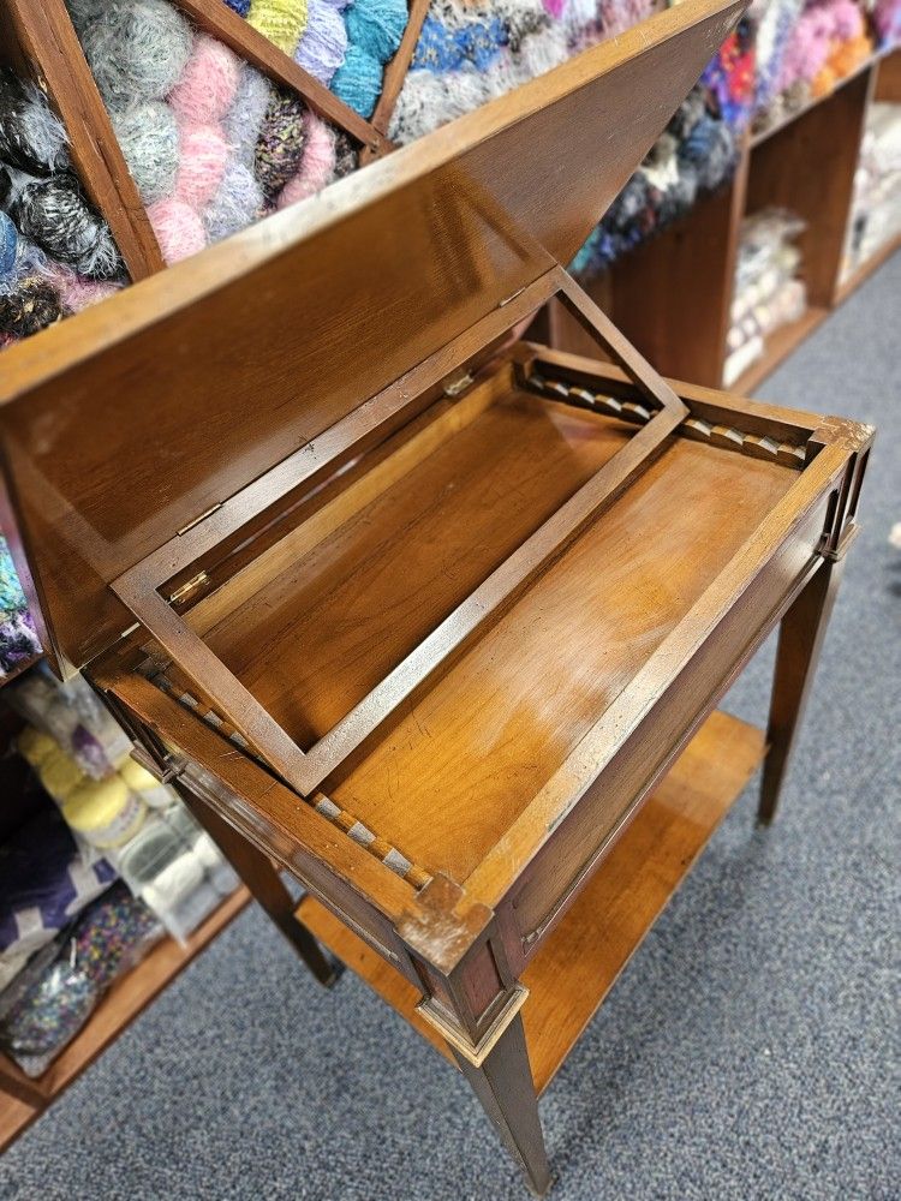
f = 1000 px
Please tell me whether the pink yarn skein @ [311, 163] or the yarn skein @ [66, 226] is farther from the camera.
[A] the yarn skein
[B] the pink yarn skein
B
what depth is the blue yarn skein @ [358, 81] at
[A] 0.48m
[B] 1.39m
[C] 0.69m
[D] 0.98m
D
